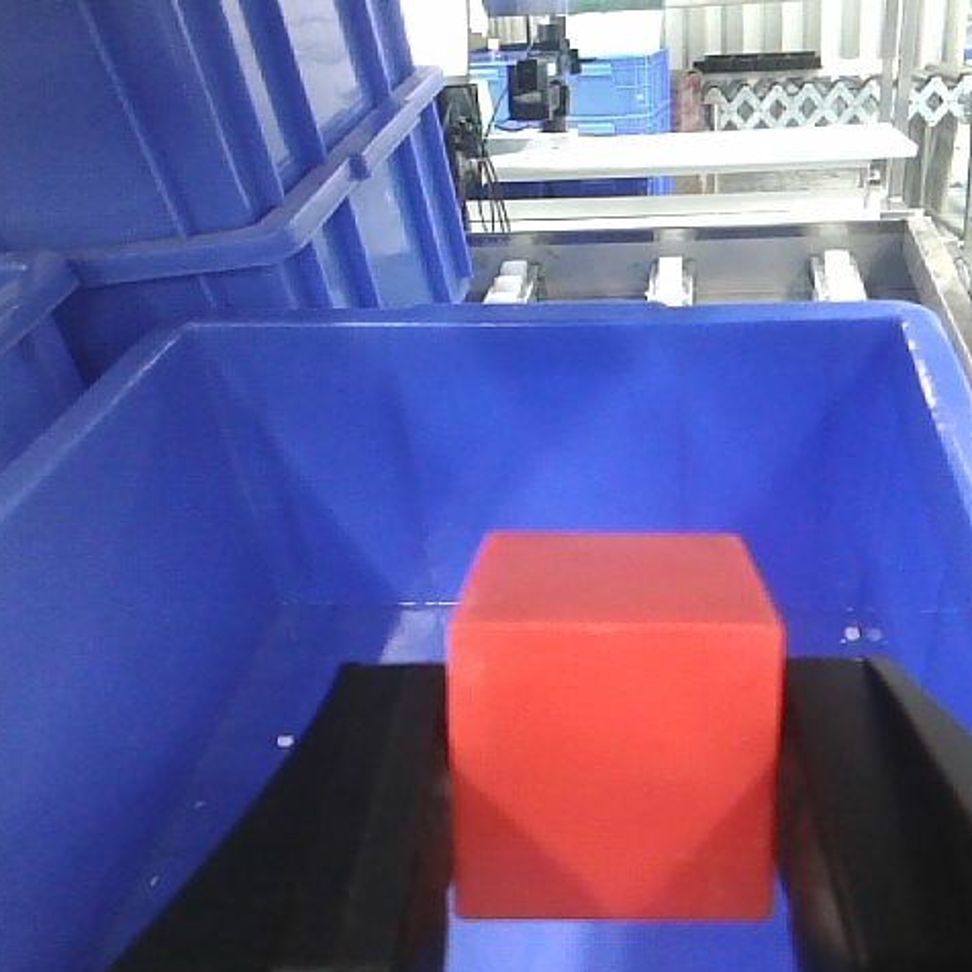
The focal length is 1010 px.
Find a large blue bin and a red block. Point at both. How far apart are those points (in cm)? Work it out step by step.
Large blue bin: pixel (258, 509), depth ≈ 53.2 cm
Red block: pixel (617, 658), depth ≈ 10.3 cm
Difference in the image plane ≈ 18.7 cm
Depth difference = 53.2 - 10.3 = 42.9 cm
Distance = √(difference in the image plane² + depth difference²) = √(18.7² + 42.9²) = 46.8 cm
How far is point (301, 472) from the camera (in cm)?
52.0
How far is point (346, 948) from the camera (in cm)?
7.1
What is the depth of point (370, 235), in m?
0.626
